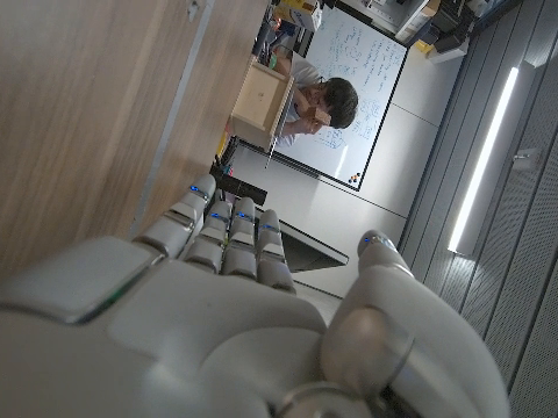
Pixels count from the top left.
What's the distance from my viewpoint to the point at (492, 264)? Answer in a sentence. The point at (492, 264) appears at a camera distance of 1.5 m.
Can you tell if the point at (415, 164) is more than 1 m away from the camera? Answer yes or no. yes
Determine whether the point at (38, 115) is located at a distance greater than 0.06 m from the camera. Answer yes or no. yes
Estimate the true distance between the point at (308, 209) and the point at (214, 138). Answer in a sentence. distance from the point at (308, 209) to the point at (214, 138) is roughly 1.9 m
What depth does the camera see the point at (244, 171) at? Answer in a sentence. The point at (244, 171) lies at roughly 2.3 m from the camera.
